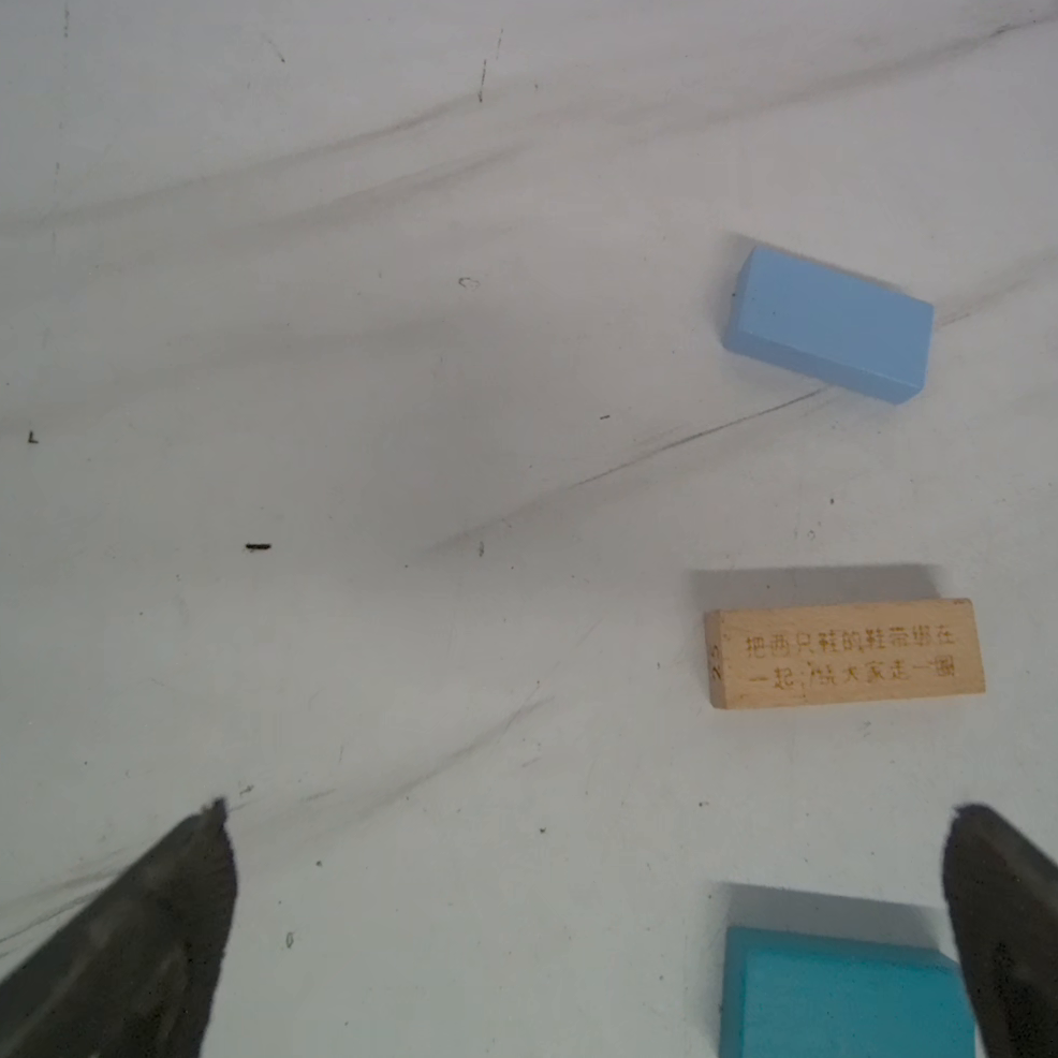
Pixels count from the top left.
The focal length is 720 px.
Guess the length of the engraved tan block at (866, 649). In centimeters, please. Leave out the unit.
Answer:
7.6
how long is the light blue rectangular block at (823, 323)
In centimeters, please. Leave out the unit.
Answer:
6.2
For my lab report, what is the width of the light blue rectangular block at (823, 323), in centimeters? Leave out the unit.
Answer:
3.2
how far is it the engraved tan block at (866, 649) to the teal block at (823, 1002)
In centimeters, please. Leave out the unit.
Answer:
7.9
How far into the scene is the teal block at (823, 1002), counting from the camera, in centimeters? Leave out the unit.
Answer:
17.5
